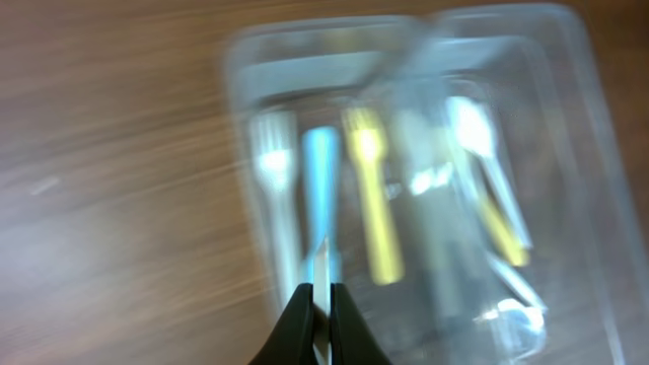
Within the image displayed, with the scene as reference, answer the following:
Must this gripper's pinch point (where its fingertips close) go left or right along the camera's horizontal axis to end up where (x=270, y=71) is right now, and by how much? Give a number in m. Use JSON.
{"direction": "left", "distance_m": 0.037}

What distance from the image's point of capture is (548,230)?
1.148 ft

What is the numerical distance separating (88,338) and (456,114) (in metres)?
0.371

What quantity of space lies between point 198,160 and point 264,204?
0.065 m

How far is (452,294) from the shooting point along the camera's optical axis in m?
0.312

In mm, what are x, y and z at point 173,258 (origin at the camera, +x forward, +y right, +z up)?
(258, -119, -59)

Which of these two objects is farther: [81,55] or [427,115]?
[427,115]

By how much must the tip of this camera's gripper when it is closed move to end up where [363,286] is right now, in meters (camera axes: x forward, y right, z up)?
(0.197, 0.035, -0.058)

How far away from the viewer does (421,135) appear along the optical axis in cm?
32.2

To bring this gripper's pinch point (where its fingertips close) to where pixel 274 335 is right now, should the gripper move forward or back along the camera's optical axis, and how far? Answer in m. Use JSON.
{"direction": "back", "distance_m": 0.030}

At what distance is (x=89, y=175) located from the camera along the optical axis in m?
0.250

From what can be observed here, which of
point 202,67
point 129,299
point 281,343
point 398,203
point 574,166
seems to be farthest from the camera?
point 574,166

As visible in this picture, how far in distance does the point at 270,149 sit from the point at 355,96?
3.76 inches

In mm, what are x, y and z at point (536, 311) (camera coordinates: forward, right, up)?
(334, 217, -132)

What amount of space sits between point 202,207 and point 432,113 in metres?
0.234

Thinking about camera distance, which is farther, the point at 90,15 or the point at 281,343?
the point at 90,15

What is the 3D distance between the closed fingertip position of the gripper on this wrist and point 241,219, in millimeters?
191

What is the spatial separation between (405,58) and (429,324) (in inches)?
9.65

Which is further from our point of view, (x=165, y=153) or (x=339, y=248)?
(x=339, y=248)

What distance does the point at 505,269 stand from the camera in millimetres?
330

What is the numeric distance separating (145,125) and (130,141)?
0.057 feet

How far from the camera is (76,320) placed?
23.7cm

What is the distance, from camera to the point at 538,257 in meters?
0.343

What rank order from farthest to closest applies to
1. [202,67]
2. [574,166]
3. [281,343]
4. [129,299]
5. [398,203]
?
[574,166]
[398,203]
[202,67]
[129,299]
[281,343]

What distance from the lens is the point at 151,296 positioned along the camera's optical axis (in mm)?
250

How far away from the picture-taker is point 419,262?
30.8 centimetres

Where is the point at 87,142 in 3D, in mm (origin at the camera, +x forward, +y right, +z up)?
(252, -184, 32)
